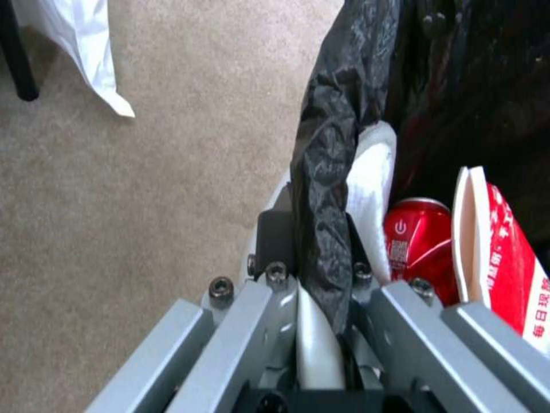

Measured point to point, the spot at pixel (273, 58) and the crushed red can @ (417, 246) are 62.1 centimeters apart.
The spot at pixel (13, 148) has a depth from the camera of 39.0 centimeters.
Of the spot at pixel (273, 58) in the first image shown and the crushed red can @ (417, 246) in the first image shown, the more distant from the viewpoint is the spot at pixel (273, 58) in the first image shown.
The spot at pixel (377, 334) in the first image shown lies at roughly 8.6 centimeters from the camera.
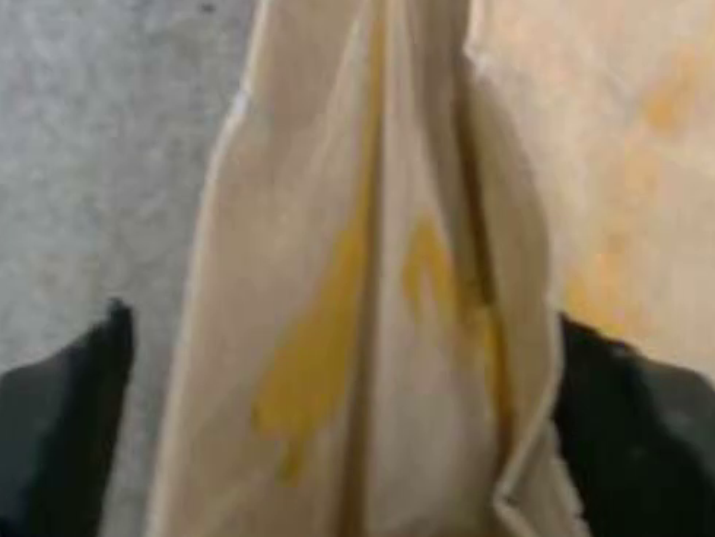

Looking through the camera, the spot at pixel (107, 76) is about 15.3 centimeters away.
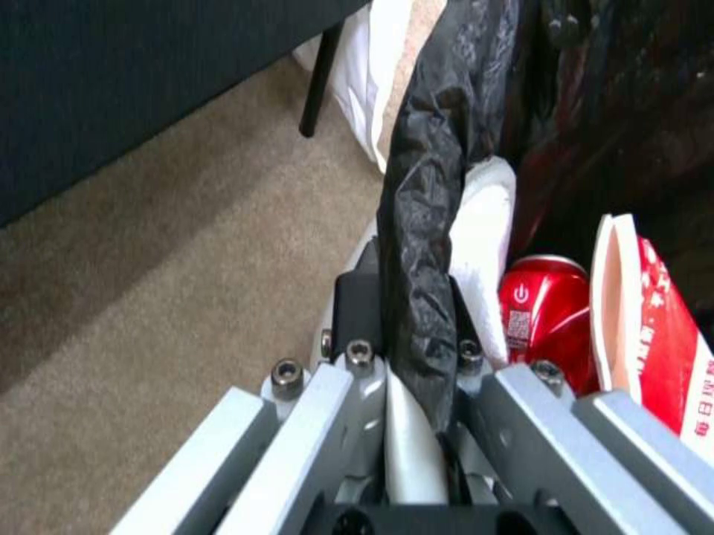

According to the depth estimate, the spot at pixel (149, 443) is 37.6 centimeters from the camera.
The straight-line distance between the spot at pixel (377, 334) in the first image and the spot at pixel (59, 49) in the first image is 60.1 centimeters.
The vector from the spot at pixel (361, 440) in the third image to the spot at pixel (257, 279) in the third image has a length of 40.4 centimeters.
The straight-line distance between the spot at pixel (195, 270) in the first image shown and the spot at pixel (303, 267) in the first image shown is 37.8 centimeters.
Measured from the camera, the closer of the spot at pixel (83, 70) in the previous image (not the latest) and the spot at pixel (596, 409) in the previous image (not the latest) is the spot at pixel (596, 409) in the previous image (not the latest).
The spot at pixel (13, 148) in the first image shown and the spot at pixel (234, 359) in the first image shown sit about 49.0 centimeters from each other.
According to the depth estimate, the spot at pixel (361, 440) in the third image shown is 9.4 centimeters from the camera.
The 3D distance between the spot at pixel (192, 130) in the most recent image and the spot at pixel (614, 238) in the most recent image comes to 51.1 centimeters.
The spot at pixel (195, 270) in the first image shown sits 44.2 centimeters from the camera.
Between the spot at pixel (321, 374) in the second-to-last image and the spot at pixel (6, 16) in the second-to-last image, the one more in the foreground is the spot at pixel (321, 374) in the second-to-last image.
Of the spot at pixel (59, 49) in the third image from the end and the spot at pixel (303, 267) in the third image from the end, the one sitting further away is the spot at pixel (59, 49) in the third image from the end.
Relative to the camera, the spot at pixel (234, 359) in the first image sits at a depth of 6.5 centimeters.
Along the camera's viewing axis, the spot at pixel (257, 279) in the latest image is 47.6 centimeters out.
